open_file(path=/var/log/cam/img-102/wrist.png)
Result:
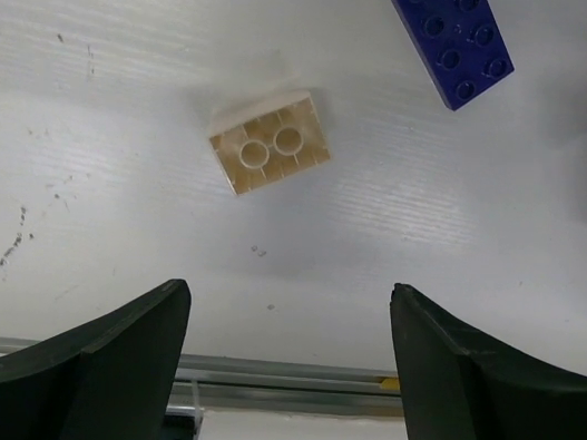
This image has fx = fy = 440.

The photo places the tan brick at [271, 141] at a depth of 7in.
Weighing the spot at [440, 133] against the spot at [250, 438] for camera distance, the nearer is the spot at [440, 133].
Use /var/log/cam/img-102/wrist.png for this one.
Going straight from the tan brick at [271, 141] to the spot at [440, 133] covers 3in.
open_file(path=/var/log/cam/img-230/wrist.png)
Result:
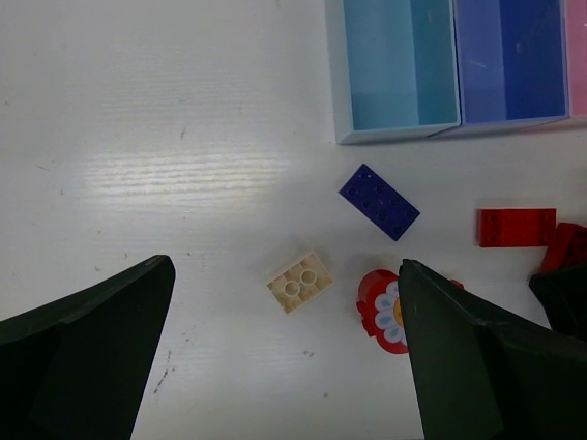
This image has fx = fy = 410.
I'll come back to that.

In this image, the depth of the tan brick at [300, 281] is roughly 13in.
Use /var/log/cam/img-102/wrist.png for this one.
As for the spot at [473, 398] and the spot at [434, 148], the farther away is the spot at [434, 148].
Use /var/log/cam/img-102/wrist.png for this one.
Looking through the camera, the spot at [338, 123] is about 8in away.
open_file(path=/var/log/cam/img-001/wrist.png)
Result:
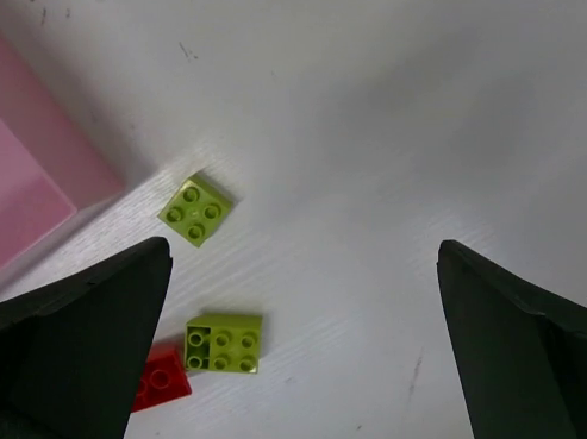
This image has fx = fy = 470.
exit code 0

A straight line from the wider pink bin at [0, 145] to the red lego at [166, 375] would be 7in long.
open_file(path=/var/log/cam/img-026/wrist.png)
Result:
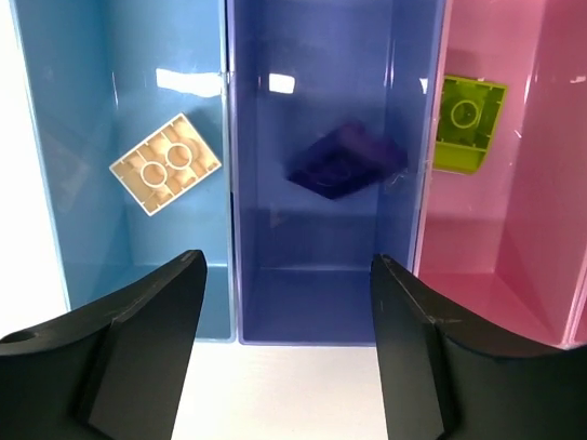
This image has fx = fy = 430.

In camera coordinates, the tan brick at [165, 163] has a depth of 8in.
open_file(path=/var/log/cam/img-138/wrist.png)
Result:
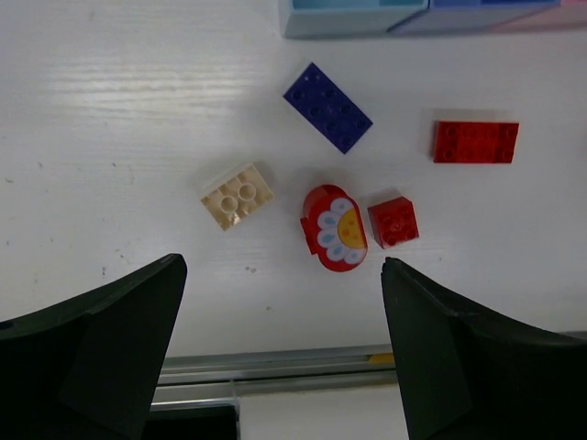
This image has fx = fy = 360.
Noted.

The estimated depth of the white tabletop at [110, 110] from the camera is 10in.
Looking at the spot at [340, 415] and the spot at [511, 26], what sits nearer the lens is the spot at [511, 26].
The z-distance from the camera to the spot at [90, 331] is 3in.
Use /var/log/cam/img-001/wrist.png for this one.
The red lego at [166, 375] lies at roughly 12in from the camera.
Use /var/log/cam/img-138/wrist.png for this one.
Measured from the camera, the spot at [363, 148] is 11in away.
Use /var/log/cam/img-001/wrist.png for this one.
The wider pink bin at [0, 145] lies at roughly 11in from the camera.
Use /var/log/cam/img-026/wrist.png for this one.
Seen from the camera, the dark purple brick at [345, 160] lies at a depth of 9in.
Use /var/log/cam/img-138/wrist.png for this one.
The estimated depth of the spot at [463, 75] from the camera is 11in.
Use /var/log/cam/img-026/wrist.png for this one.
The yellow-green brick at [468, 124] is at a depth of 8in.
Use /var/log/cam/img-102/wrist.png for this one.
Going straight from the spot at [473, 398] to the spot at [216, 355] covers 9in.
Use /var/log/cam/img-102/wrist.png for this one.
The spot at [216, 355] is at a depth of 11in.
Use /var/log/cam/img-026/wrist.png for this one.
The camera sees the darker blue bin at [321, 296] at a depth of 9in.
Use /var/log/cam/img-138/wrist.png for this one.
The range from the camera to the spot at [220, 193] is 10in.
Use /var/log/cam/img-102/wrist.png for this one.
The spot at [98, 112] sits 8in from the camera.
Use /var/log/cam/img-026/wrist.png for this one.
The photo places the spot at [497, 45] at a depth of 8in.
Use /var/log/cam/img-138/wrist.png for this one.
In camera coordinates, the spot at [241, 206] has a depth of 10in.
